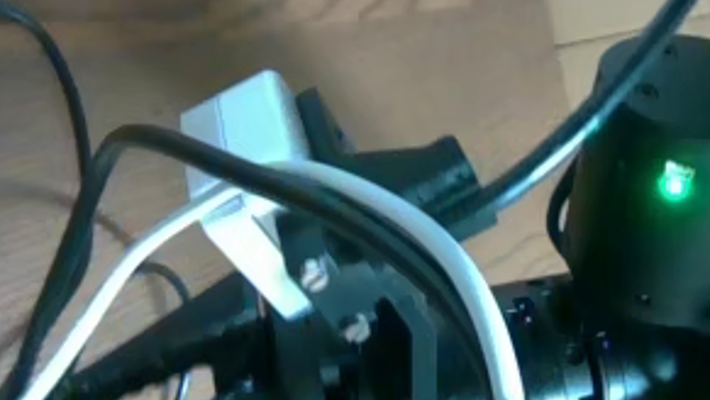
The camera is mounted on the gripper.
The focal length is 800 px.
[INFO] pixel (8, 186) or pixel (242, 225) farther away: Pixel (8, 186)
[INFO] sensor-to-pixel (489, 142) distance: 0.732 m
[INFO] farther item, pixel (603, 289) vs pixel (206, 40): Pixel (206, 40)
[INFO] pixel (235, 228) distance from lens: 0.161 m
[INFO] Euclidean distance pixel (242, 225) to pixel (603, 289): 0.099 m
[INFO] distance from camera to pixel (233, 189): 0.152 m
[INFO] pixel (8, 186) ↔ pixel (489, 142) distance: 0.445 m
